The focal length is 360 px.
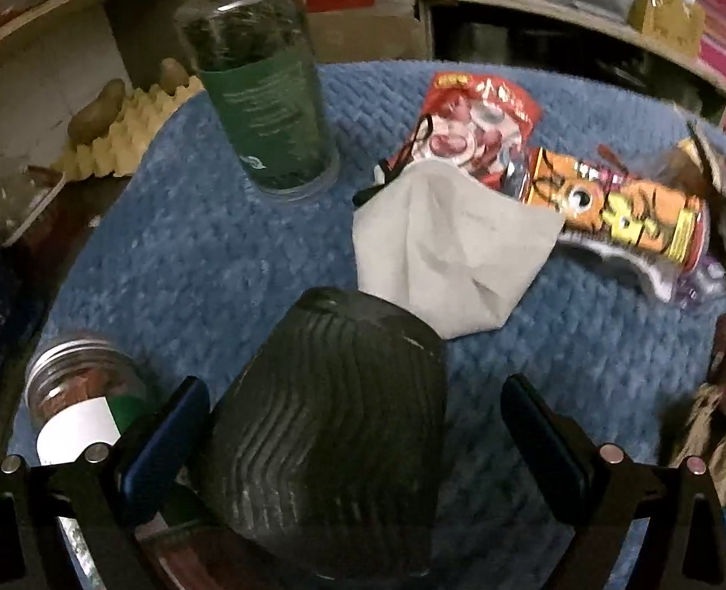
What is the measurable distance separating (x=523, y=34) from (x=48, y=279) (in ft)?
3.15

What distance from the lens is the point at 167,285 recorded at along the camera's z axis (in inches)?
6.73

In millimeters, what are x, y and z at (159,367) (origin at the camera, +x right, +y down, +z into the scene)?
(-95, 35, 145)

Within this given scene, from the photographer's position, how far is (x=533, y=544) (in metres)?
0.10

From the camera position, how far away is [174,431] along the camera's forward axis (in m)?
0.08

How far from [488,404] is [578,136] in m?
0.22

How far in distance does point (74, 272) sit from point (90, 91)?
22.41 inches

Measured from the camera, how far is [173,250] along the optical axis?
0.608ft

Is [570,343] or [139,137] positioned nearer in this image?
[570,343]

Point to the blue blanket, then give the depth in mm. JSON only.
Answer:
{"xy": [192, 271], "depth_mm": 175}

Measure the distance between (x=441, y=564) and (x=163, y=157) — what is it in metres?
0.33

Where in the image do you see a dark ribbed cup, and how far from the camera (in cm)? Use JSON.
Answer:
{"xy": [336, 432], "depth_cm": 8.3}

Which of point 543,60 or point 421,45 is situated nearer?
point 421,45

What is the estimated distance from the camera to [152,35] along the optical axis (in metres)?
0.45

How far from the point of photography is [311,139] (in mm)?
171

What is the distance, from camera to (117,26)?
0.43m

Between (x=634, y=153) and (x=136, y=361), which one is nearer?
(x=136, y=361)

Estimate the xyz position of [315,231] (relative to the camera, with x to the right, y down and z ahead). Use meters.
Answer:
(-0.025, -0.033, 0.184)

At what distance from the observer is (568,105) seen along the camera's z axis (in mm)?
238
